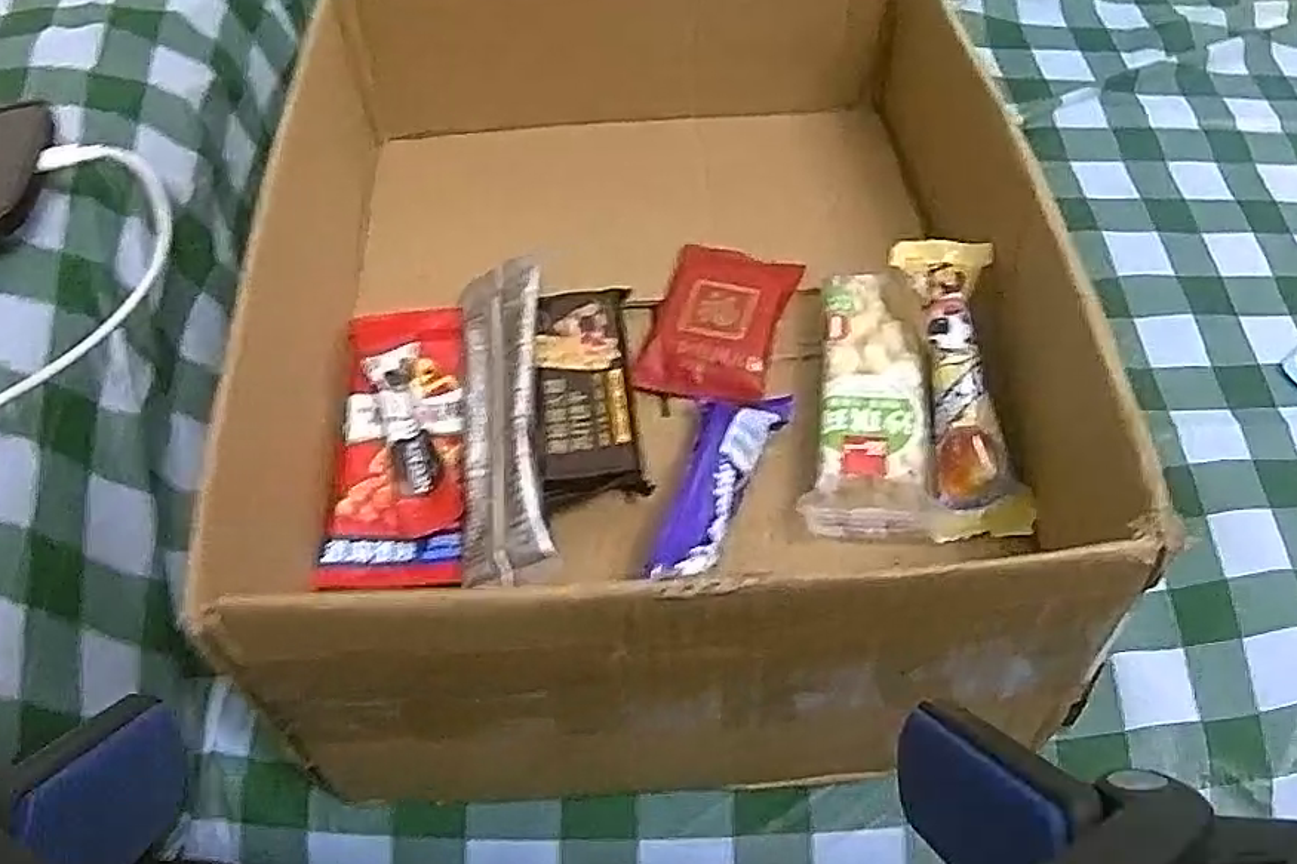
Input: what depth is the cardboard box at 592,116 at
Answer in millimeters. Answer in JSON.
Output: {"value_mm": 549}
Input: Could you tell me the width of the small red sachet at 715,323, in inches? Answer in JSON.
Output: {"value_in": 1.9}
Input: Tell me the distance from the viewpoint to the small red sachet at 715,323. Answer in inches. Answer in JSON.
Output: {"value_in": 17.6}
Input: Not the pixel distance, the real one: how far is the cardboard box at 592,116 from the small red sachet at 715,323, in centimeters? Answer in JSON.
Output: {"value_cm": 16.2}
